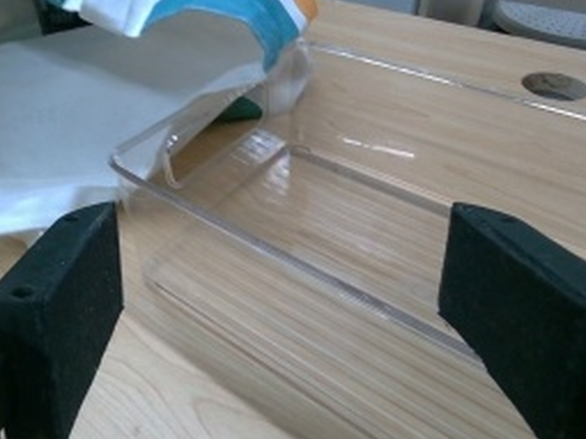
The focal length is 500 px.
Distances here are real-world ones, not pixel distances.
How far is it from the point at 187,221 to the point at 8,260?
104 millimetres

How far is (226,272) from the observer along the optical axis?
26.5 centimetres

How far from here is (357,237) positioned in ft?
0.946

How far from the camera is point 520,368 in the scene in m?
0.086

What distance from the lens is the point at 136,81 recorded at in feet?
1.086

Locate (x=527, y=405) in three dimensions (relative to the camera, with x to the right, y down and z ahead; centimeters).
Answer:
(3.7, 3.0, 8.5)

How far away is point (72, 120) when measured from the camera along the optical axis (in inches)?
13.10

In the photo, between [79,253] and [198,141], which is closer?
[79,253]

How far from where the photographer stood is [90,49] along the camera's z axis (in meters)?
0.345

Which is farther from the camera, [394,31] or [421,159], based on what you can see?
[394,31]

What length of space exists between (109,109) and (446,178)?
0.229m

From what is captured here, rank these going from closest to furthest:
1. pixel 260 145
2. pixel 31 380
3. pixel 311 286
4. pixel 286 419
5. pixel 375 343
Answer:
pixel 31 380
pixel 286 419
pixel 375 343
pixel 311 286
pixel 260 145

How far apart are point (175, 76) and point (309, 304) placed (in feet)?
0.583

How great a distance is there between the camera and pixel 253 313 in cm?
24.6

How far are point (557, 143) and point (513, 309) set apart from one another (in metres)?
0.320

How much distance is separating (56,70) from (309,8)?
18.8cm

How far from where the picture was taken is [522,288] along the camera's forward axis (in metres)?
0.083

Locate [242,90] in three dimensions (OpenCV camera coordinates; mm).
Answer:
(-26, -65, 249)

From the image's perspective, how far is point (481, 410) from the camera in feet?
0.707

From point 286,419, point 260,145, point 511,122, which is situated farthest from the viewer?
point 511,122

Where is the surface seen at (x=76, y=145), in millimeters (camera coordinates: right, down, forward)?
(-149, -51, 327)

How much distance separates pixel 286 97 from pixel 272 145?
5.9cm
